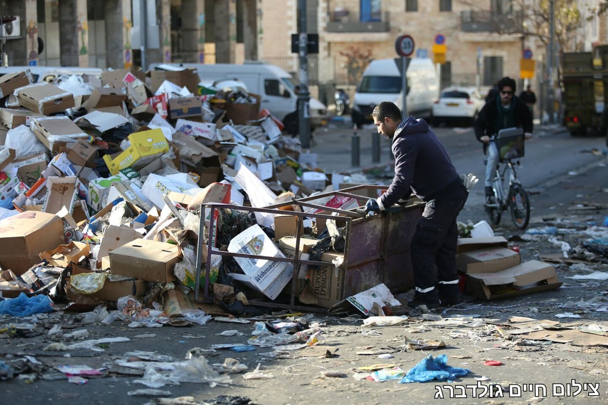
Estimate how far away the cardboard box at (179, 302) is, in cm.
1225.3
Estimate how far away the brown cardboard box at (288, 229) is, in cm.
1314.4
